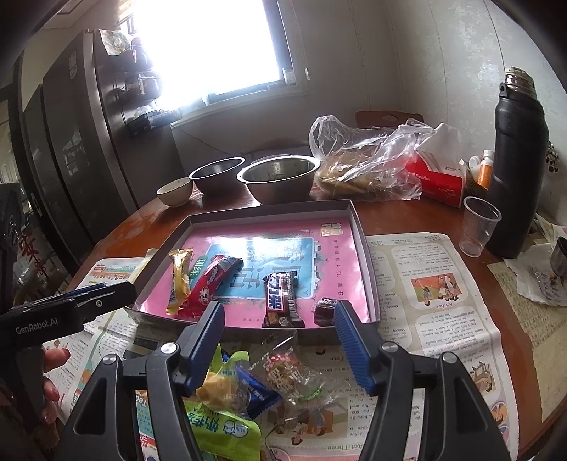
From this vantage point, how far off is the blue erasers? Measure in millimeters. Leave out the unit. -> not in view
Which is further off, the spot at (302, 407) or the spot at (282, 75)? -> spot at (282, 75)
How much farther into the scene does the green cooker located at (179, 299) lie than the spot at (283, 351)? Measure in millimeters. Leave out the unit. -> not in view
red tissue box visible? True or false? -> true
